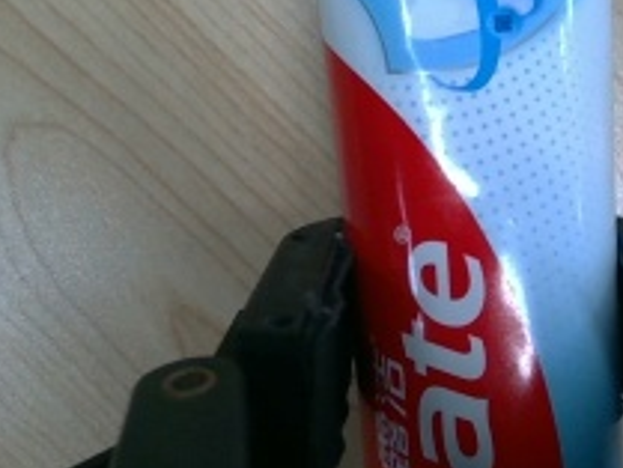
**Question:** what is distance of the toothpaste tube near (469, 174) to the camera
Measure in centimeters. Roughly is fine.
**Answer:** 7

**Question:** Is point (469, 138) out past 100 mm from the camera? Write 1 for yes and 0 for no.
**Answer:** 0

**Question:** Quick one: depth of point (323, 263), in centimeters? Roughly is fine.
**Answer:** 8

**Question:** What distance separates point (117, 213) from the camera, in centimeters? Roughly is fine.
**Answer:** 12

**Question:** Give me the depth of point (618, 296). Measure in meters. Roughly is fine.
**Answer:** 0.08

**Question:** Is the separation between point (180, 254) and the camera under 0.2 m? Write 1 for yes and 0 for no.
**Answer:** 1

